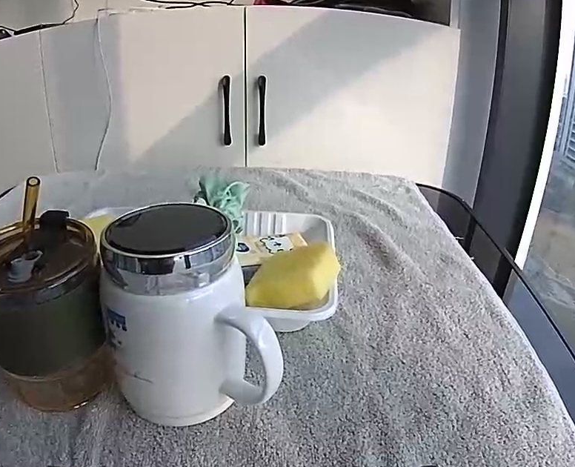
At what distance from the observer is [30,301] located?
218mm

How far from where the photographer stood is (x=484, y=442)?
0.26 m

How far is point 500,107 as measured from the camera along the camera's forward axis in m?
0.73

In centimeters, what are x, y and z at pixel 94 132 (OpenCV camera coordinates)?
(-35.6, -20.9, 80.2)

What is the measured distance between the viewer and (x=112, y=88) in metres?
0.77

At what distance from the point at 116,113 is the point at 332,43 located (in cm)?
40.5

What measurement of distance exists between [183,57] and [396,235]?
19.36 inches

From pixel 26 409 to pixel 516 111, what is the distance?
83.5 centimetres

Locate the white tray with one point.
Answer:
[317, 319]

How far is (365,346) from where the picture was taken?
1.126 ft

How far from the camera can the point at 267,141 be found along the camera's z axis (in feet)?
2.71

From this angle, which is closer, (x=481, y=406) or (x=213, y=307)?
(x=213, y=307)

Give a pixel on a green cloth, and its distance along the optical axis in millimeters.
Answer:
(226, 195), 394 millimeters

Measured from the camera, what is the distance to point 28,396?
0.824ft

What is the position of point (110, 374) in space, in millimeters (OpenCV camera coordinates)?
(-121, 93, 281)

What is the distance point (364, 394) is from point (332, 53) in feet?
2.09

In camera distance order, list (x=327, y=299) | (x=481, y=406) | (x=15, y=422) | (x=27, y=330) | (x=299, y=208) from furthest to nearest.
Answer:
(x=299, y=208)
(x=327, y=299)
(x=481, y=406)
(x=15, y=422)
(x=27, y=330)

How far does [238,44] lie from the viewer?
750 millimetres

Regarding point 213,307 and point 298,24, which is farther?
point 298,24
